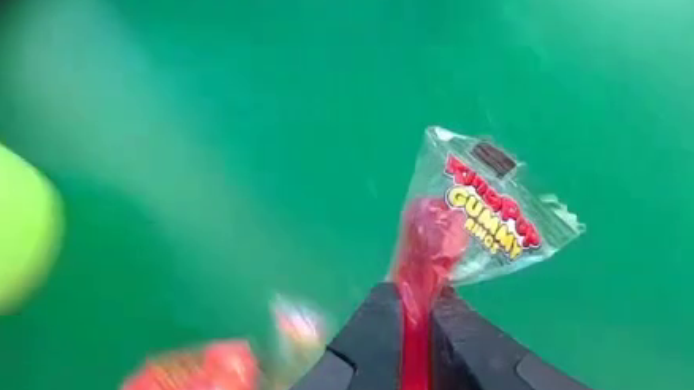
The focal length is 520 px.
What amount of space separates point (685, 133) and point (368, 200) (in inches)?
7.22

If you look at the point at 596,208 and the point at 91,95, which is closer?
the point at 596,208

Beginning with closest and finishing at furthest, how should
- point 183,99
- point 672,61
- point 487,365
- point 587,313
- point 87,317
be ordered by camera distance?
point 487,365 < point 587,313 < point 672,61 < point 87,317 < point 183,99

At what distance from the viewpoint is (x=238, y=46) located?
14.22 inches

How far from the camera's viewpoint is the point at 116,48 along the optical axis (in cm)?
38.2

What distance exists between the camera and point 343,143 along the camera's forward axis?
0.32 metres

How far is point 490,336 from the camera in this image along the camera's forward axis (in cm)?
7.7

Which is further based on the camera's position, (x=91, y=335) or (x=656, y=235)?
(x=91, y=335)

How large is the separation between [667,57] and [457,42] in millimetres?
124

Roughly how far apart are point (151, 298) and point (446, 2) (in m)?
0.26

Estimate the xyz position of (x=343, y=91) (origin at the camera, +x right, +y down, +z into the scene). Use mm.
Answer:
(-2, -66, 334)

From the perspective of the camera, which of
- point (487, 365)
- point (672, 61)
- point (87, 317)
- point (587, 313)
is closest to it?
point (487, 365)

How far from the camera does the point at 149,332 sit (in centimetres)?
31.0

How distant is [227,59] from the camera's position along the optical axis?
36.0 cm

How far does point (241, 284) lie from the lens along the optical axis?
0.31m

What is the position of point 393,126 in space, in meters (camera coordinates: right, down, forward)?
(0.029, -0.042, 0.319)

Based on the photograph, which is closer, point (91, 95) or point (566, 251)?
point (566, 251)

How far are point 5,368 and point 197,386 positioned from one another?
0.14 m

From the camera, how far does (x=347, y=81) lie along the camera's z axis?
1.101ft

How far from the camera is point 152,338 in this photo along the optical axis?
1.011ft

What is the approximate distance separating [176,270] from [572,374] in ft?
0.77

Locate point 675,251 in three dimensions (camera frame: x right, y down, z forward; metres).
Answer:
(0.175, 0.030, 0.263)

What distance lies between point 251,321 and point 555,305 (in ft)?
0.56
